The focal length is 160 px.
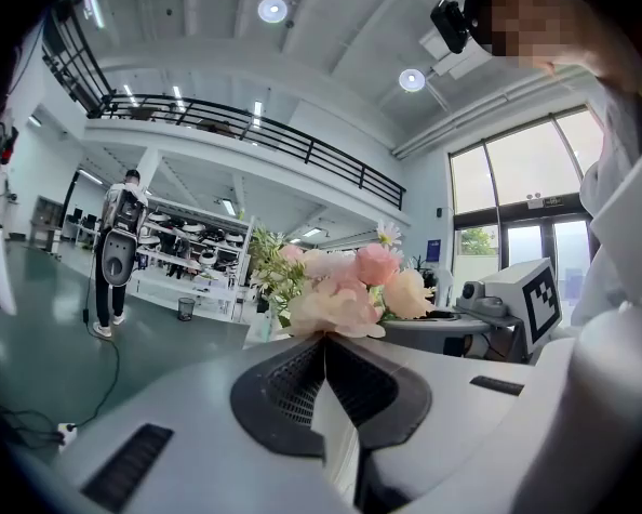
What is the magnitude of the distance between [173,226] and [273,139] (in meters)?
2.375

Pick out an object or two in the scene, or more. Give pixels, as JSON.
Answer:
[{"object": "flowers", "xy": [350, 289]}]

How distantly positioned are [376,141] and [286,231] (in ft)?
14.927

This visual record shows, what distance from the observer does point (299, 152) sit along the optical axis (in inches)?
115.69

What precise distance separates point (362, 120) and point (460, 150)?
2.625 m

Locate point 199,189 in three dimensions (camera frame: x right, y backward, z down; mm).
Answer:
(-3206, -3547, -1757)

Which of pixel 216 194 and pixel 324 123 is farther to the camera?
pixel 216 194

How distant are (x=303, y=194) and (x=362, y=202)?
4.056ft

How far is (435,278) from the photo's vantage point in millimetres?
2568

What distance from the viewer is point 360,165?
341.8 cm

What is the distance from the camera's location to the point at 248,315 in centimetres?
308.1

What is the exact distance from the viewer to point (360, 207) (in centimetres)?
318.8

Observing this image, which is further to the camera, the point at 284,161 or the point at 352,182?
the point at 352,182

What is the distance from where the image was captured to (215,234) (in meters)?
2.346

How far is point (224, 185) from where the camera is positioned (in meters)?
3.308

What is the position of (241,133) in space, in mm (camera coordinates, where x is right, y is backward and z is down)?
(-1550, -2537, -2390)

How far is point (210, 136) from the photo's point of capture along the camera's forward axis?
200.0 cm

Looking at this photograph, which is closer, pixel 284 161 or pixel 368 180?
pixel 284 161
